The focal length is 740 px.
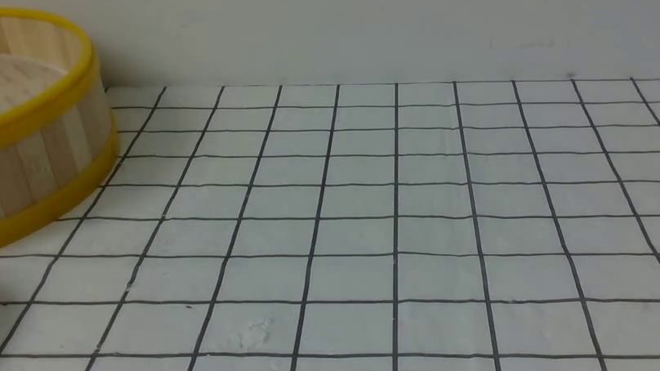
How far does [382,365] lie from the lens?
332mm

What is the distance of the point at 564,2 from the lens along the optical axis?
55.6 cm

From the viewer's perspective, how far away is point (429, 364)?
0.33m

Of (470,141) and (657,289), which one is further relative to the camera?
(470,141)

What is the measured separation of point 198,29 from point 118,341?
30.6 cm

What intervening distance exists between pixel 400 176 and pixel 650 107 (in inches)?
7.86

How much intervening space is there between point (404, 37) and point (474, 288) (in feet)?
0.88

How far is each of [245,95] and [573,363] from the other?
14.51 inches

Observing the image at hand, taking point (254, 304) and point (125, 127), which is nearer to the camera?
point (254, 304)

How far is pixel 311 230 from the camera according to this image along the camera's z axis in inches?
17.06

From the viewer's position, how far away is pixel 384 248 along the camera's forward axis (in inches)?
16.17

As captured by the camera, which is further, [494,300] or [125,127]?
[125,127]

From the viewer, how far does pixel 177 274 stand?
0.41 metres

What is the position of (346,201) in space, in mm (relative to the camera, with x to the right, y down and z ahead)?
(10, 10, 458)

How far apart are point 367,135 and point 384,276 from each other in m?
0.17

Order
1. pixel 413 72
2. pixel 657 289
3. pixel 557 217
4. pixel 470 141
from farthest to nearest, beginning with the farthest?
pixel 413 72
pixel 470 141
pixel 557 217
pixel 657 289

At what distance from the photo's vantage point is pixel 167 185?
491 millimetres

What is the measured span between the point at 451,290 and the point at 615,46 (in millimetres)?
298

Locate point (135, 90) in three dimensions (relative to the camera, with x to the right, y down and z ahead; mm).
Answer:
(-161, -78, 631)

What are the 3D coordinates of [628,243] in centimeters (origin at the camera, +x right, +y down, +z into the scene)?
(16.3, 3.1, 39.7)

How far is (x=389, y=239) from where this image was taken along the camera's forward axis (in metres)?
0.42

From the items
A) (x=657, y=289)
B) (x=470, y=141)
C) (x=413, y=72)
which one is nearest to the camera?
(x=657, y=289)

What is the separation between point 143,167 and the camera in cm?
51.6
